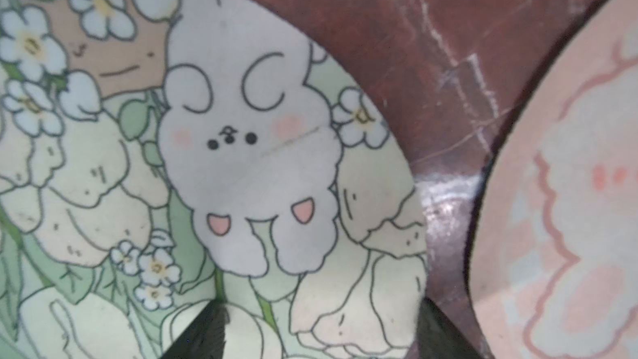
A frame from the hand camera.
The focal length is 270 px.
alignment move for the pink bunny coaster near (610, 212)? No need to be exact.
right by 84mm / up by 39mm
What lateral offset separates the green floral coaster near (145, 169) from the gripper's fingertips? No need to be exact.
left by 52mm
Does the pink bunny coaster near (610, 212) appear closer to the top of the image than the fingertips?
yes
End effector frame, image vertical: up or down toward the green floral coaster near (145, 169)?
up
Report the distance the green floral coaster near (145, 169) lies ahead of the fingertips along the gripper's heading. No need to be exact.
8mm
